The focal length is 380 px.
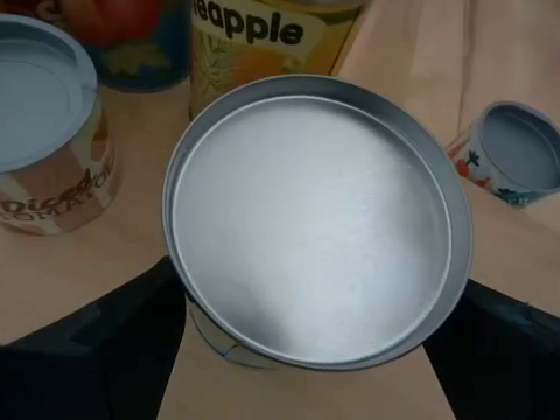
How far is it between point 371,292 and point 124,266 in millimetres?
117

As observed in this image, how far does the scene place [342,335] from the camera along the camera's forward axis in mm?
76

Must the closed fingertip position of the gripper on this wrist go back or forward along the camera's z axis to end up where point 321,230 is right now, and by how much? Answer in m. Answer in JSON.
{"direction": "back", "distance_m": 0.025}

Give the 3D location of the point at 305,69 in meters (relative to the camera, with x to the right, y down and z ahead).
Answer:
(0.009, -0.049, 0.132)

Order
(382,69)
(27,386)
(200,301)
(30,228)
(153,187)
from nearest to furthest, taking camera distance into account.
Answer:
(27,386) → (200,301) → (30,228) → (153,187) → (382,69)

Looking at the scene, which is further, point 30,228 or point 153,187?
point 153,187

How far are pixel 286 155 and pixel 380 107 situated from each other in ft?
0.088

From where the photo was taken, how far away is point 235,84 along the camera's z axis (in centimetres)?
14.1

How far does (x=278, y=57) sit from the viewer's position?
4.96 inches

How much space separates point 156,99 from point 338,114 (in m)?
0.132

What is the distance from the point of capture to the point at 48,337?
5.9 cm

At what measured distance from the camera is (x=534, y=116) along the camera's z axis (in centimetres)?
24.2

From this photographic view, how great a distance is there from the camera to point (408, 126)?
93 mm

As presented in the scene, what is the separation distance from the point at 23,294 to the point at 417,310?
0.485ft

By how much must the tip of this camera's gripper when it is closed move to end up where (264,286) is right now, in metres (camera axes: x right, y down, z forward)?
(-0.011, -0.004, -0.031)

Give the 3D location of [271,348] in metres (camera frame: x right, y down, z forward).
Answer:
(-0.002, 0.027, 0.073)

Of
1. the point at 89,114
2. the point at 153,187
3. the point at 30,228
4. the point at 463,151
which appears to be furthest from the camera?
the point at 463,151

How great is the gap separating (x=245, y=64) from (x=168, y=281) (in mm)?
82

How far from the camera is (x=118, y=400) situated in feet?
0.210

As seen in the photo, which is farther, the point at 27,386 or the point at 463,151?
the point at 463,151

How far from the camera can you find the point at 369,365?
0.238 ft

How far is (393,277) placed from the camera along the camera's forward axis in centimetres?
8.2

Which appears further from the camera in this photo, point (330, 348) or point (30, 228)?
point (30, 228)

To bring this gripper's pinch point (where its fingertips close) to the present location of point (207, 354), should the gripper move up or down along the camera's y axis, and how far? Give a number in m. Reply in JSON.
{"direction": "down", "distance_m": 0.039}

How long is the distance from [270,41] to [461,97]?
0.250 m

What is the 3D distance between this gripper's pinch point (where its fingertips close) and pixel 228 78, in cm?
8.0

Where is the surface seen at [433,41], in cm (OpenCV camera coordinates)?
(13.5, -14.8, 33.5)
